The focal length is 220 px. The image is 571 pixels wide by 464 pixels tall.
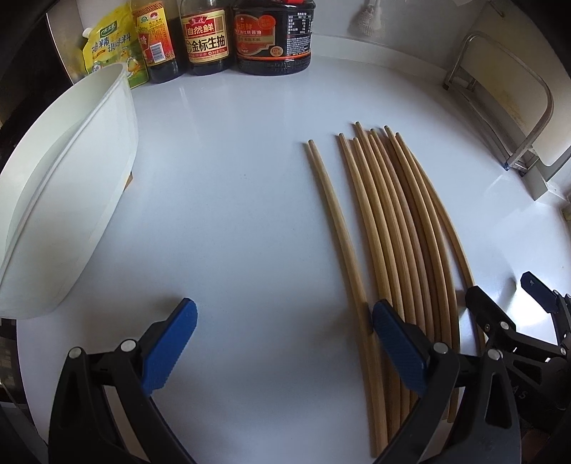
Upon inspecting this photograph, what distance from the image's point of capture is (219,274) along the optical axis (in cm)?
12.3

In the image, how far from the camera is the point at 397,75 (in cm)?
25.1

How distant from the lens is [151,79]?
0.230m

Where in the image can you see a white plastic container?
[71, 186]

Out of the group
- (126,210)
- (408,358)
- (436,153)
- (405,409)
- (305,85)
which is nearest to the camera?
(408,358)

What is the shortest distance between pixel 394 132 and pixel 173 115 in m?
0.230

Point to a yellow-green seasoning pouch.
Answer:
[107,46]

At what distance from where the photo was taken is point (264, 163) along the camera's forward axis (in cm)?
15.7

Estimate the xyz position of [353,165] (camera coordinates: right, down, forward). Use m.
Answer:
(0.052, -0.056, 0.154)

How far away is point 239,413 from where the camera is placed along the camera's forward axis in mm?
92

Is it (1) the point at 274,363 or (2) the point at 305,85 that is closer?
(1) the point at 274,363

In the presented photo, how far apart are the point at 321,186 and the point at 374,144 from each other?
0.228 feet

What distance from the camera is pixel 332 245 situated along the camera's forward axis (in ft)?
0.434

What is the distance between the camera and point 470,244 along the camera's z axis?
136 millimetres

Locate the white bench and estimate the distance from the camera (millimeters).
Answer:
[232, 178], 150 millimeters

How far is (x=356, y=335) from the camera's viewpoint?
0.112 meters

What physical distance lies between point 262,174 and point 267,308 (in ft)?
0.301

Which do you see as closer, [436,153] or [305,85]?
[436,153]

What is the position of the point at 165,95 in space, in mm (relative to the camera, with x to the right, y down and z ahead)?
(-156, -187, 208)

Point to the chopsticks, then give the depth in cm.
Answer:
(393,232), 13.3 cm

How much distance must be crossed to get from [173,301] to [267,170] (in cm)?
10.9
